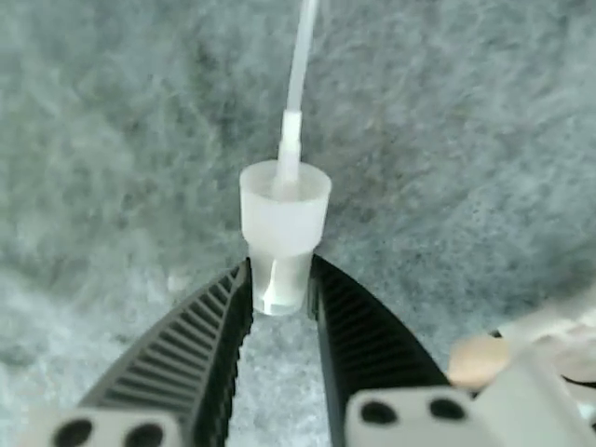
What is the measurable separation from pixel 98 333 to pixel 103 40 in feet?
0.317

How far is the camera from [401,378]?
0.279ft

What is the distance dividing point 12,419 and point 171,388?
13.0 cm

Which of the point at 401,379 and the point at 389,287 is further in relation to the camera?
the point at 389,287

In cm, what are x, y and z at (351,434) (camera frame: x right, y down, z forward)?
(0.9, 3.5, 7.1)

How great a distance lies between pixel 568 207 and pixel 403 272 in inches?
2.09

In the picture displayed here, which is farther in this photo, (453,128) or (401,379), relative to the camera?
(453,128)

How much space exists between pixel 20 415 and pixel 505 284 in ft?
0.622

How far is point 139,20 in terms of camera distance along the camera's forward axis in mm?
102

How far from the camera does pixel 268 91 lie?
109mm

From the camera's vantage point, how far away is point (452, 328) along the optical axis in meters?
0.149

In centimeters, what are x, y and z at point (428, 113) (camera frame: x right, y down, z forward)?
(3.6, -3.1, 11.5)

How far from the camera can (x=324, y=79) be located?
0.108 meters

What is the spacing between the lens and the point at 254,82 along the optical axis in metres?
0.108

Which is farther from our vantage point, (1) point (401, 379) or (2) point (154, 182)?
(2) point (154, 182)

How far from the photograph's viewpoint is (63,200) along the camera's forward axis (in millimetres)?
124

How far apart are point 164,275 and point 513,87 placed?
11.5 centimetres

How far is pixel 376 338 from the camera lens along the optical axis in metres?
0.096

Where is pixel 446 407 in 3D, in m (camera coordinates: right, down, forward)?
(0.027, 0.033, 0.077)

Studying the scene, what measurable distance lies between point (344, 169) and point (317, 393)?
9.1 centimetres

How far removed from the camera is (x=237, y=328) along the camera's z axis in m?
0.110
